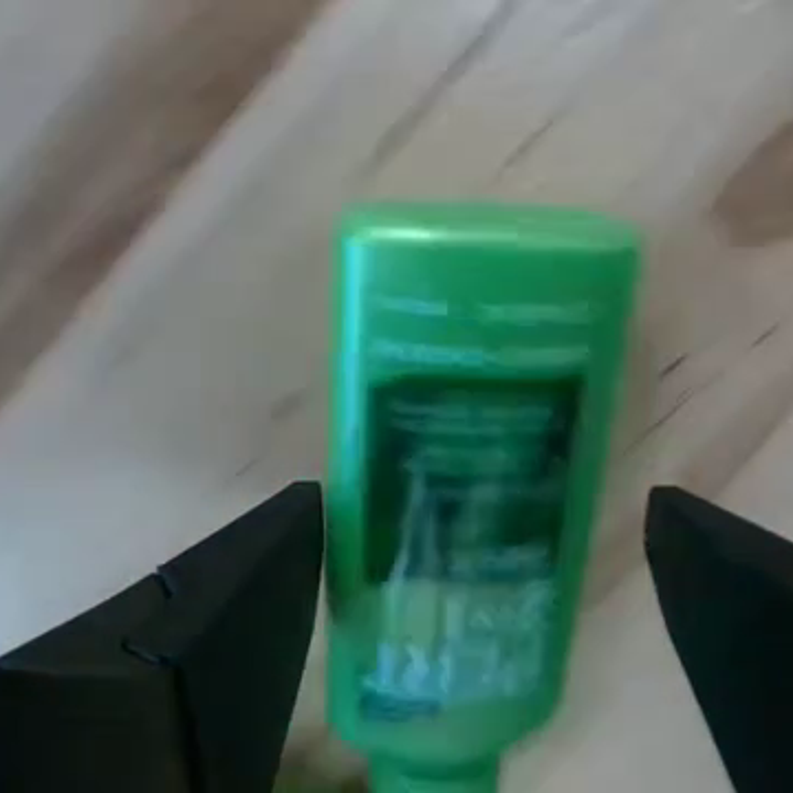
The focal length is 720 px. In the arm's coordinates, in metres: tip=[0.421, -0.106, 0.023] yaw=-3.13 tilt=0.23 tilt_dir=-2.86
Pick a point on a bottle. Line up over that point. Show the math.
Bottle: pixel (483, 287)
Going straight down, the gripper lands at: (482, 526)
Gap right in the image ≈ -0.007 m
Gap up in the image ≈ 0.039 m
Image right, in the arm's axes = (cos(yaw), sin(yaw)) = (cos(-3.13), sin(-3.13)) = (-1.000, -0.012)
Image up, in the arm's axes = (-sin(yaw), cos(yaw)) = (0.012, -1.000)
Move = gap right × image right + gap up × image up = -0.007 × (-1.000, -0.012) + 0.039 × (0.012, -1.000) = (0.007, -0.039) m
New position = tip + move = (0.421, -0.106) + (0.007, -0.039) = (0.428, -0.145) m
Distance to move = √(0.007² + (-0.039)²) = 0.040 m
Lined up to begin with (within 0.02 m)? 0.040 ≥ 0.02, so no
